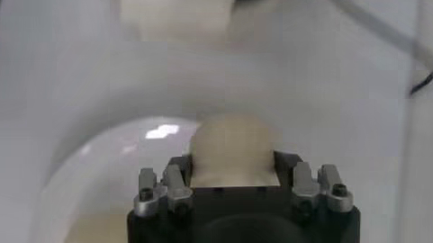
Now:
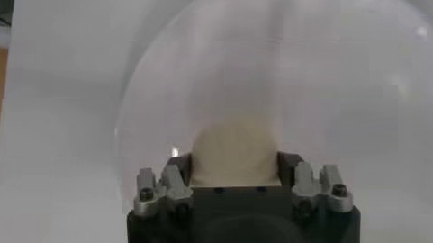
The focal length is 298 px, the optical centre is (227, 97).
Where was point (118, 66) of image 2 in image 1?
[40, 172]
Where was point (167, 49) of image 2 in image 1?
[74, 167]
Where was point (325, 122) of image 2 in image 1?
hidden
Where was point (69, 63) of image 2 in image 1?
[3, 168]
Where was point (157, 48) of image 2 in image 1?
[67, 166]
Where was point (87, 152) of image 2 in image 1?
[8, 236]
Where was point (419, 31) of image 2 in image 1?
hidden
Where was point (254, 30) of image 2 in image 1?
[139, 154]
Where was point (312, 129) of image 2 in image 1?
hidden
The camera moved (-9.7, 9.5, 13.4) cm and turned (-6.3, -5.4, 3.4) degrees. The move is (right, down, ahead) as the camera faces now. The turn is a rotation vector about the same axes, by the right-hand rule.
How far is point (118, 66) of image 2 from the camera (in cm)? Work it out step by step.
In image 1: (40, 172)
Lens distortion: small
Corrected for the turn = (40, 172) rotated by (6.3, 5.4, -3.4) degrees = (84, 144)
Parallax in y = 144 − 66 = 78 px
Pixels from centre = 144 − 97 = 47 px
Depth = (focal length × move down − pixels from centre × move ahead) ÷ parallax = (298 × 9.5 − 47 × 13.4) ÷ 78 = (2831 − 629.8) ÷ 78 = 2201.2 ÷ 78 = 28.2 cm
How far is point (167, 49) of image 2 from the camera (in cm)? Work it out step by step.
In image 1: (74, 167)
Lens distortion: small
Corrected for the turn = (74, 167) rotated by (6.3, 5.4, -3.4) degrees = (114, 139)
Parallax in y = 139 − 49 = 90 px
Pixels from centre = 139 − 97 = 42 px
Depth = (focal length × move down − pixels from centre × move ahead) ÷ parallax = (298 × 9.5 − 42 × 13.4) ÷ 90 = (2831 − 562.8) ÷ 90 = 2268.2 ÷ 90 = 25.2 cm
